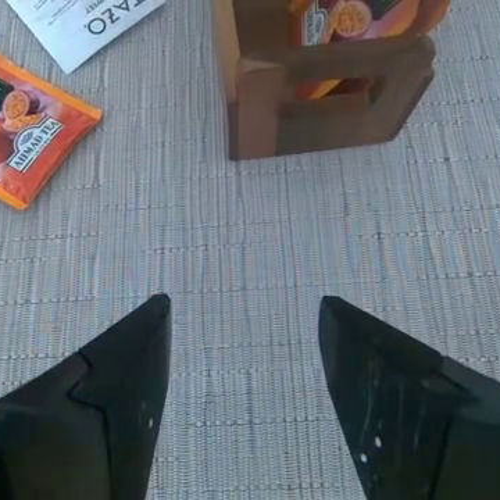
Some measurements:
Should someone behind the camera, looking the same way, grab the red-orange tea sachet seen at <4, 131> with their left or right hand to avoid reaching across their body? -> left
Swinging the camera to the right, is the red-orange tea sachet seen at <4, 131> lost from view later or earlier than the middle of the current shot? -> earlier
